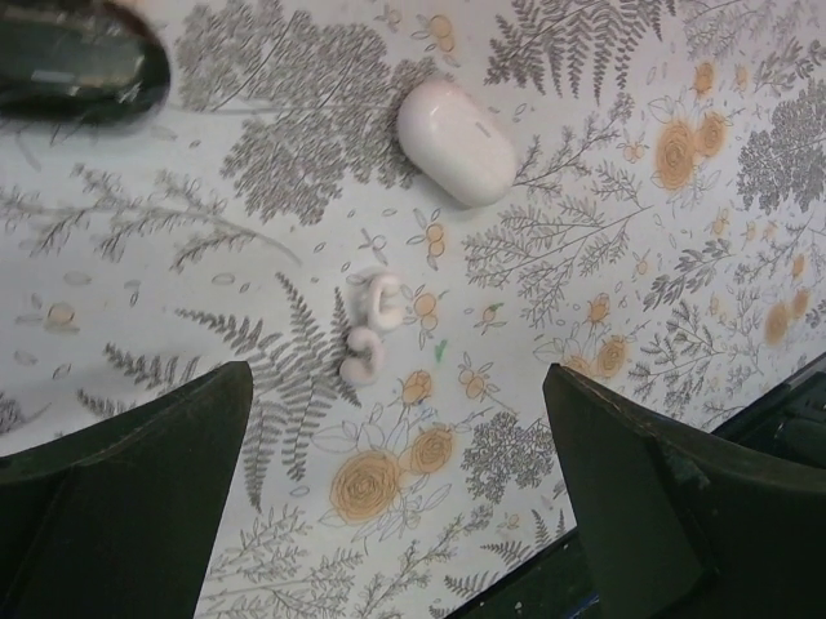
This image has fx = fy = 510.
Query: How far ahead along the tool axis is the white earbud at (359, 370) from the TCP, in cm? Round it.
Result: 5
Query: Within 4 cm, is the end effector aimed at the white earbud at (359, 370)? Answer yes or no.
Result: no
